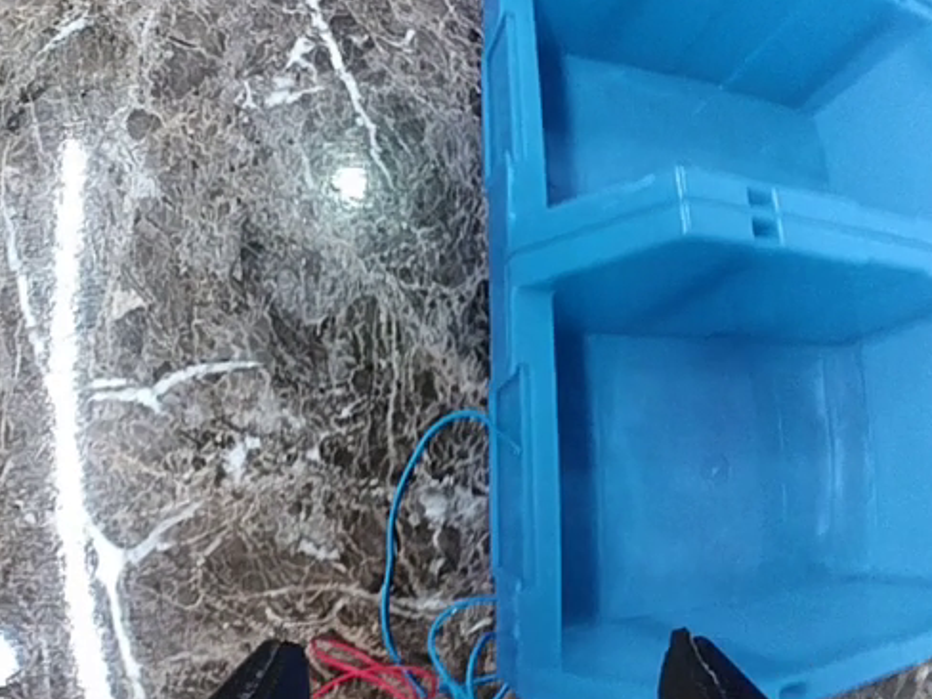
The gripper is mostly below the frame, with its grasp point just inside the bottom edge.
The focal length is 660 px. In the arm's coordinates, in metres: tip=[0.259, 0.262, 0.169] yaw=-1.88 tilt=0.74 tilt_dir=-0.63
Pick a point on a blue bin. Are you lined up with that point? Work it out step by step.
Blue bin: at (770, 407)
Where the gripper would land if it went straight down: (373, 574)
Error right in the picture ≈ 0.191 m
Error up in the picture ≈ 0.070 m
Picture right, in the arm's axes = (cos(yaw), sin(yaw)) = (cos(-1.88), sin(-1.88)) = (-0.304, -0.953)
Picture up, in the arm's axes = (-sin(yaw), cos(yaw)) = (0.953, -0.304)
Move = error right × picture right + error up × picture up = 0.191 × (-0.304, -0.953) + 0.070 × (0.953, -0.304) = (0.009, -0.203) m
Target = tip + move = (0.259, 0.262) + (0.009, -0.203) = (0.268, 0.059) m
Length of the move = √(0.009² + (-0.203)²) = 0.203 m
Lined up (within 0.02 m)? 0.203 ≥ 0.02, so no
